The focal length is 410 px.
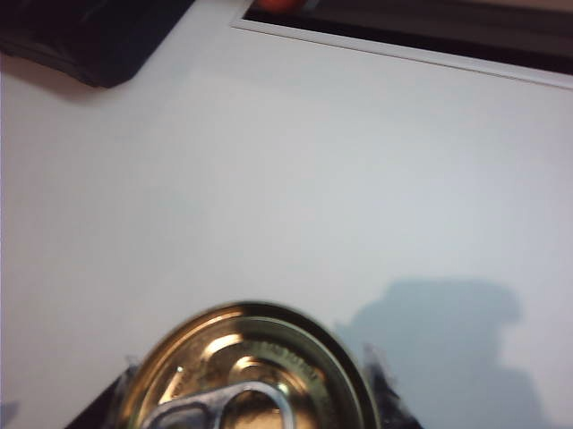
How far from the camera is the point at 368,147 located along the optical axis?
36.6 cm

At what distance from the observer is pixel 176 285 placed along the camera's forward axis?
1.215ft

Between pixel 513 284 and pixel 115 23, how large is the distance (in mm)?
486

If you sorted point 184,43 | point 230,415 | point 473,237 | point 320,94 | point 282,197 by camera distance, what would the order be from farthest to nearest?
1. point 184,43
2. point 320,94
3. point 282,197
4. point 473,237
5. point 230,415

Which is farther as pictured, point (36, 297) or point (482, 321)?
point (36, 297)

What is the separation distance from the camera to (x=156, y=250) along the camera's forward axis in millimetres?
395

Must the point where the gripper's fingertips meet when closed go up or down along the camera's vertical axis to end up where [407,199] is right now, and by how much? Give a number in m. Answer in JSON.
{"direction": "up", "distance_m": 0.048}

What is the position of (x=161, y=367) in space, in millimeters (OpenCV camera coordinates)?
(-29, 34, 90)

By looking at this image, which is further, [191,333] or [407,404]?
[407,404]

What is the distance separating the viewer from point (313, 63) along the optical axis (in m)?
0.432

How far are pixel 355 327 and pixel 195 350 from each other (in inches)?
9.07

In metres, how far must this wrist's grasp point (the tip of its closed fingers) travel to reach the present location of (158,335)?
0.288

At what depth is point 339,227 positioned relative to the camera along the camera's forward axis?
1.122ft

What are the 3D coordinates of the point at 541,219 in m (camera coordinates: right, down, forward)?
(0.179, 0.004, 0.293)

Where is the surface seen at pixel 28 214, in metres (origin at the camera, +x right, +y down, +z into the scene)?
(-0.309, 0.001, 0.480)

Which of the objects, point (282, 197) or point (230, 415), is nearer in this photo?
point (230, 415)

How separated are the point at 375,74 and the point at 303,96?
0.074 meters

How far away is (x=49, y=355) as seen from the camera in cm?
38.2

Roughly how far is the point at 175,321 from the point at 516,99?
34.3 centimetres

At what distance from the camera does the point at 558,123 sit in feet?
1.042

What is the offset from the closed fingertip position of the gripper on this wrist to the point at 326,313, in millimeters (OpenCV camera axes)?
(36, 40, 219)

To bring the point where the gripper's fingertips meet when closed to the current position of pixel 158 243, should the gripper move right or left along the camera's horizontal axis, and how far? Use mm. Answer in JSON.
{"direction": "left", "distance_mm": 121}

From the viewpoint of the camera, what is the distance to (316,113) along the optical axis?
1.322ft

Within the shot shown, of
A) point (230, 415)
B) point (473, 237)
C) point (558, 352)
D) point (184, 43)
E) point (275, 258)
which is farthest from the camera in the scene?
point (184, 43)

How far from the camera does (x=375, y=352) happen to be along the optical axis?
292 millimetres

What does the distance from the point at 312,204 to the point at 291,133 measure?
0.085 m

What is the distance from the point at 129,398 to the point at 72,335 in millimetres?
350
